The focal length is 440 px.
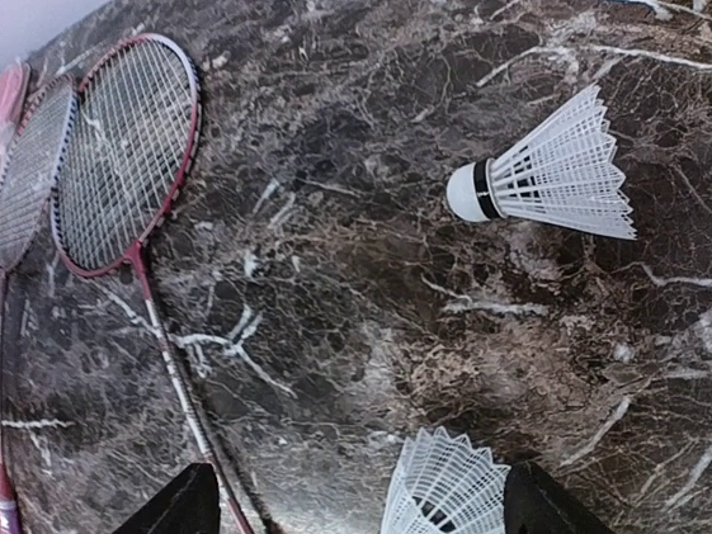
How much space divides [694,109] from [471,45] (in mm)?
126

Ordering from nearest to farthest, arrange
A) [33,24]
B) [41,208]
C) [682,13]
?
[682,13], [41,208], [33,24]

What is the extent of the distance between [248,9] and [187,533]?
339 mm

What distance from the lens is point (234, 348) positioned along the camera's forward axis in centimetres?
23.8

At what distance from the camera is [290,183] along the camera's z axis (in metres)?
0.243

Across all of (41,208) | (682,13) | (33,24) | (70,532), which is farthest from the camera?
(33,24)

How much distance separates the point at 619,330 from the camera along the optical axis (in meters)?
0.164

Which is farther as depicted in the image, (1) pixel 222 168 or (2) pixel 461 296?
(1) pixel 222 168

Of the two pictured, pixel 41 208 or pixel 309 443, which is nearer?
pixel 309 443

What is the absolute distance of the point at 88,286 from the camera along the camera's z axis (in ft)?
1.006

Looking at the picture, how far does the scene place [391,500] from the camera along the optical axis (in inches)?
7.20

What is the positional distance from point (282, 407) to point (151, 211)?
0.548 ft

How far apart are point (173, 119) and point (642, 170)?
1.003 ft

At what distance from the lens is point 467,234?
0.199 metres

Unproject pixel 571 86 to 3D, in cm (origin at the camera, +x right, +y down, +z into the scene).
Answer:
(10.9, -9.2, 19.0)

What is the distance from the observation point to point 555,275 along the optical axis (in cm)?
18.0

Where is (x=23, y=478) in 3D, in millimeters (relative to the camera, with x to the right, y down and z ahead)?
(-342, 217, 319)

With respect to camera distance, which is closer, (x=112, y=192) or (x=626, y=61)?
(x=626, y=61)

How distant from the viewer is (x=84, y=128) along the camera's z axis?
1.161ft

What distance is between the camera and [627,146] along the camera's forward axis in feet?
0.572

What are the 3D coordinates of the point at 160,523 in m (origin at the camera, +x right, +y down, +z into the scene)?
(-0.037, 0.048, 0.066)

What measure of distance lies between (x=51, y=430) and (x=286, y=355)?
0.879 feet

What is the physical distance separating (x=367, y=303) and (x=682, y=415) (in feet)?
0.522
